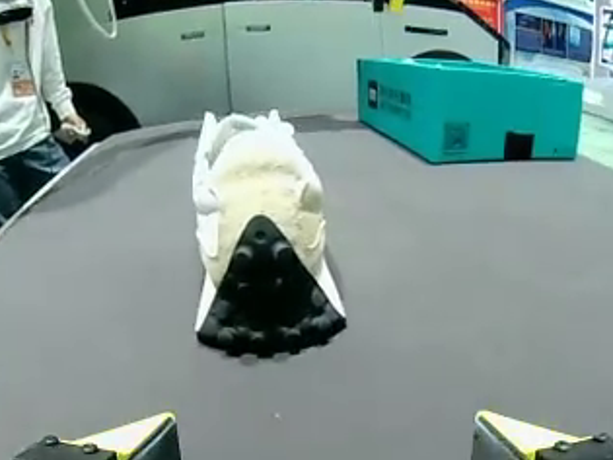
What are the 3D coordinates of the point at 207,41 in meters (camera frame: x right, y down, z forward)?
(-0.640, -1.217, 2.416)

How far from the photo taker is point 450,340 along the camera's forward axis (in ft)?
0.769

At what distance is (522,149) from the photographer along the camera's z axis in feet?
1.893

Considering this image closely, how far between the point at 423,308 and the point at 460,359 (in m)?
0.053

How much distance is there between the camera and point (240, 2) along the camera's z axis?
7.748 ft

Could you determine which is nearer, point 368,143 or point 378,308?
point 378,308

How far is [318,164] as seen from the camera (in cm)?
58.3

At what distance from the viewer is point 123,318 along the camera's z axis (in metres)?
0.275

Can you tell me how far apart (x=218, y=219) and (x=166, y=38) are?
2.618 metres

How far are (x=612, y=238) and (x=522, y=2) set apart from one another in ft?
21.584

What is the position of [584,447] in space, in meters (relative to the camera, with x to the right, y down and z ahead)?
(0.060, 0.045, 0.065)

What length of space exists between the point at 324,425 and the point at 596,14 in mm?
7753

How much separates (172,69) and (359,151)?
7.312 ft

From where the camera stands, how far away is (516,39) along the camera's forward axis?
5.210 meters

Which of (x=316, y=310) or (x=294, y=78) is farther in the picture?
(x=294, y=78)

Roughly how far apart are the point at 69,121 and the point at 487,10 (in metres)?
5.767

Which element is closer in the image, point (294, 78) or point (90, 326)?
point (90, 326)

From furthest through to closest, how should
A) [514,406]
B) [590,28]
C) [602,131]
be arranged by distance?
[590,28], [602,131], [514,406]

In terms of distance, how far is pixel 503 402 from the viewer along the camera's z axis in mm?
184

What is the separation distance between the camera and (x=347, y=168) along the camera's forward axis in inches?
22.10

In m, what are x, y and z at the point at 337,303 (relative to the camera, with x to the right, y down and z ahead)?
(0.020, 0.047, 0.265)

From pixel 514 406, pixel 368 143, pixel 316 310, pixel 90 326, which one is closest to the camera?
pixel 514 406

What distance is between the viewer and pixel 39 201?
57.2 cm
